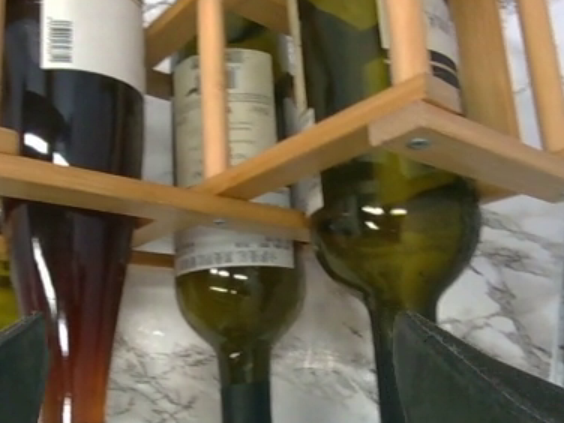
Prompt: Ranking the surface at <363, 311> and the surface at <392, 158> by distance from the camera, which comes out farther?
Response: the surface at <363, 311>

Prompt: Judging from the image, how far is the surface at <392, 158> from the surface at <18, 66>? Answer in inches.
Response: 6.6 inches

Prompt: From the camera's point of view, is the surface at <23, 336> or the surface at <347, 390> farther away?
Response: the surface at <347, 390>

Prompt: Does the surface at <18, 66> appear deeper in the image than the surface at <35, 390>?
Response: yes

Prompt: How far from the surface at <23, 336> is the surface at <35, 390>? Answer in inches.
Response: 0.6 inches

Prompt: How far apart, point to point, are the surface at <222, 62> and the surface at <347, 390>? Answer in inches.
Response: 9.1 inches

